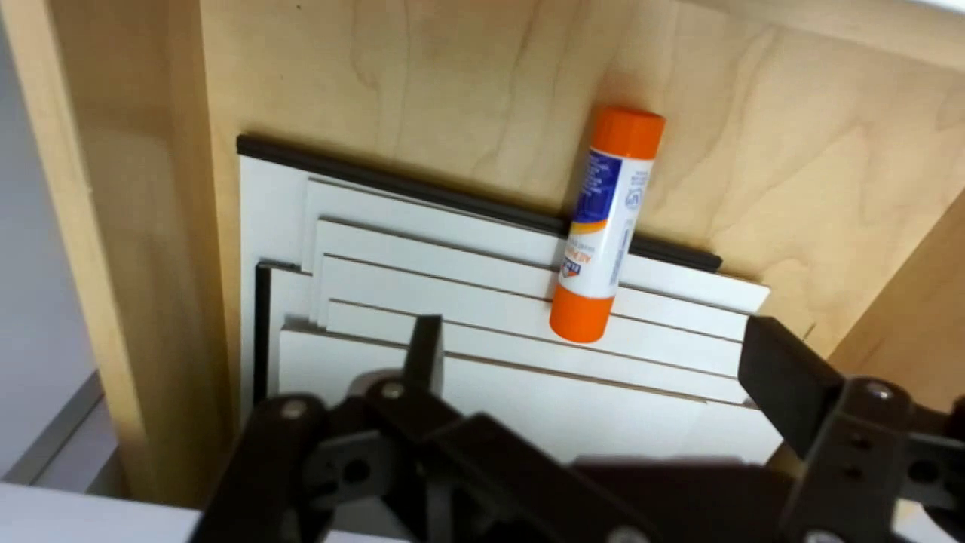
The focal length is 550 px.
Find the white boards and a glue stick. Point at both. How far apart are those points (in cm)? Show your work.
White boards: pixel (543, 407), depth: about 30.9 cm
Glue stick: pixel (608, 219), depth: about 24.2 cm
Gap in the image plane: about 10.1 cm
Depth gap = 30.9 - 24.2 = 6.7 cm
Distance = sqrt(gap in the image plane^2 + depth gap^2) = sqrt(10.1^2 + 6.7^2) = 12.1 cm
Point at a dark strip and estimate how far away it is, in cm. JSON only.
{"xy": [407, 185], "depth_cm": 25.0}
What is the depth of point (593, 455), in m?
0.330
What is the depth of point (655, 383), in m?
0.304
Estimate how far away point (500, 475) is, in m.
0.084
